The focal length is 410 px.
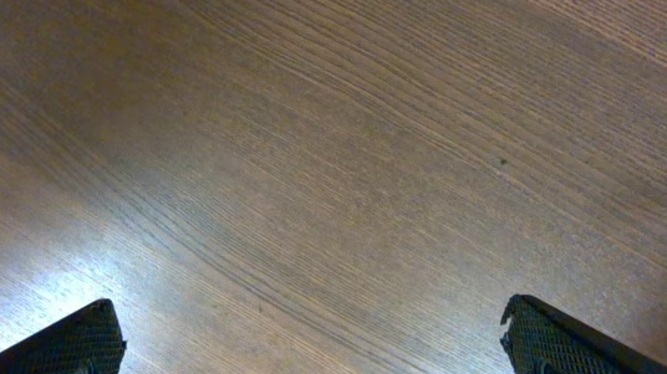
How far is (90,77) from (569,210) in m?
0.355

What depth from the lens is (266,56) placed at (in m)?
0.277

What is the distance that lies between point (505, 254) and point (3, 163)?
15.79 inches

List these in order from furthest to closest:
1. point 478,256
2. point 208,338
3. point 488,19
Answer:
point 208,338 → point 478,256 → point 488,19

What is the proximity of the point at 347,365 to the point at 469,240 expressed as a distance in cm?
13.3

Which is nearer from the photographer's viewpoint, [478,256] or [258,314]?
[478,256]

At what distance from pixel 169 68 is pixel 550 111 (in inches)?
10.28

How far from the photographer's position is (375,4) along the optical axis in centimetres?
26.0

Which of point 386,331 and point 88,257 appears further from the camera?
point 88,257

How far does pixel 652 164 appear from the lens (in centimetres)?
25.4

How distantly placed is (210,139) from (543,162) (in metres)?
0.228

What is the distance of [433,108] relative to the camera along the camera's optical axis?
10.51 inches

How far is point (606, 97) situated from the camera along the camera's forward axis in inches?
9.88

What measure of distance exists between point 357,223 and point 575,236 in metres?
0.142

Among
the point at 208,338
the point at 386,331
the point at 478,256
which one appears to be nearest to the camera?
the point at 478,256

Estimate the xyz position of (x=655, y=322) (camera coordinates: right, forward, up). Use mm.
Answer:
(210, 271, -88)

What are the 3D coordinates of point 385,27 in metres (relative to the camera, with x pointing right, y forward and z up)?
(0.033, 0.262, 0.104)

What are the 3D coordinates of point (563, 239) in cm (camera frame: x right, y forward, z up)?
(15.0, 27.0, -3.4)

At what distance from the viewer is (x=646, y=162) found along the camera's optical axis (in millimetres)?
254

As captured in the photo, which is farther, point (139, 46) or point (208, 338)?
point (208, 338)

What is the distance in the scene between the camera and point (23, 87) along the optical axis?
0.309 m

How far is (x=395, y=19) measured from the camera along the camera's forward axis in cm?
26.0

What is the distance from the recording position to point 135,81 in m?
0.294
